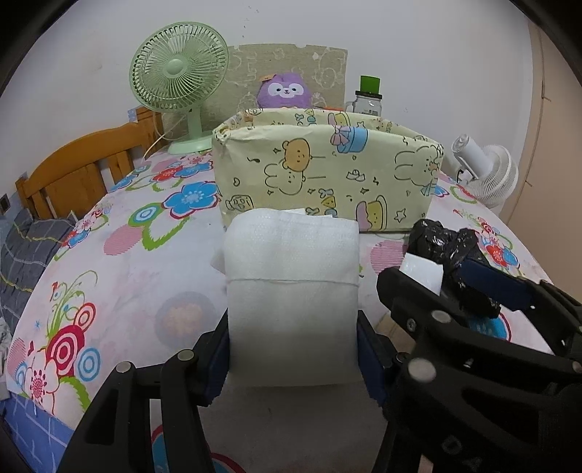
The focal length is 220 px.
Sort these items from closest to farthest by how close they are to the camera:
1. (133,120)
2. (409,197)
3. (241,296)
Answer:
1. (241,296)
2. (409,197)
3. (133,120)

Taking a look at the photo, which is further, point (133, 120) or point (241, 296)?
point (133, 120)

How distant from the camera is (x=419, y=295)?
7.6 cm

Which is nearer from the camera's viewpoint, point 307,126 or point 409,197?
point 307,126

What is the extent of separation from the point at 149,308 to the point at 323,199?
159 millimetres

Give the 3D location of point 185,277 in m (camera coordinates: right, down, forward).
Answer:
(-0.086, 0.018, 0.163)

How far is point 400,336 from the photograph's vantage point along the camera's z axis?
127mm

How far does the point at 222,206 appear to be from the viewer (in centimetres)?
17.6

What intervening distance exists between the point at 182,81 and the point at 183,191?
0.259 meters

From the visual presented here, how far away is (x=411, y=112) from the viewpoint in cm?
57.2

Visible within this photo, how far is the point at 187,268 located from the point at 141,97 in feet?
1.410

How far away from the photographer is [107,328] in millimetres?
120

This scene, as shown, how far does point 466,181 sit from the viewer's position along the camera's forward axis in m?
0.588

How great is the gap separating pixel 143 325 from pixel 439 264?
0.748 feet

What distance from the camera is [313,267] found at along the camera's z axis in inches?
4.02

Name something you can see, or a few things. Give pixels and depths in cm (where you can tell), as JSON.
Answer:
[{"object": "green lid", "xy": [370, 84], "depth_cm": 41.3}, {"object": "purple plush toy", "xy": [283, 91], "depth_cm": 44.6}, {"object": "green fan", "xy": [178, 73]}, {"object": "white soft pack", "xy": [291, 291], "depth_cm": 9.7}, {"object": "white fan", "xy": [487, 171]}, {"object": "open fabric box", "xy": [327, 175], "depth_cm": 15.9}]

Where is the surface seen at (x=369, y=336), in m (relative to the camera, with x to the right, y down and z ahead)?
(0.033, 0.035, 0.088)

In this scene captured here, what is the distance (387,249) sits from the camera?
0.628 feet
